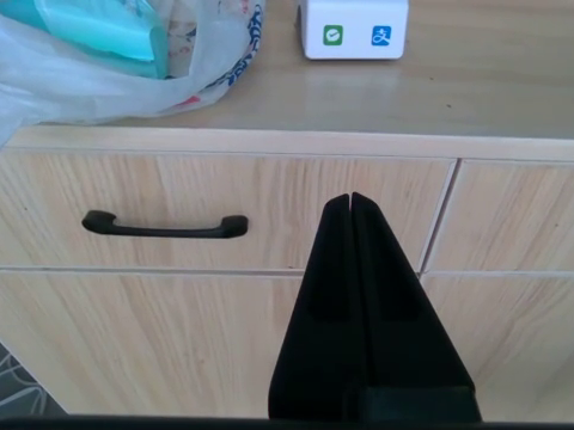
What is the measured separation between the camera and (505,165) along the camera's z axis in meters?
0.280

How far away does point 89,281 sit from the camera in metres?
0.408

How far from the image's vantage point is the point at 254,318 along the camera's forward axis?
1.421 feet

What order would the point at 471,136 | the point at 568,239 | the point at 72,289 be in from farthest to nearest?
the point at 72,289
the point at 568,239
the point at 471,136

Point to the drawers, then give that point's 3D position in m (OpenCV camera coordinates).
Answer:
(179,190), at (-0.085, -0.019, 0.323)

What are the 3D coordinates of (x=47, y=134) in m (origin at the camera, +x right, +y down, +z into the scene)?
(-0.172, -0.058, 0.296)

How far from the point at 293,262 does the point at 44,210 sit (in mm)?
219

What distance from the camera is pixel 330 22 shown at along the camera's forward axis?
307 mm

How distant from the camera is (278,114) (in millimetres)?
293

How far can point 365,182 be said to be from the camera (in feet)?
0.993

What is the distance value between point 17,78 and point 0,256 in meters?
0.229

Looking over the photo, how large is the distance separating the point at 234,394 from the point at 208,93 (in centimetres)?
44.8

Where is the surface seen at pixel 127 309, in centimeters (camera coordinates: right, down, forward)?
(-17.2, 10.4, 43.7)

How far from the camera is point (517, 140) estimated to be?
0.268 metres

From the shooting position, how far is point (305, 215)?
33.1 cm

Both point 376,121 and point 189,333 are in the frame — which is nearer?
point 376,121

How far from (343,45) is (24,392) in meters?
1.345

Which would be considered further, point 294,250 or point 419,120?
point 294,250
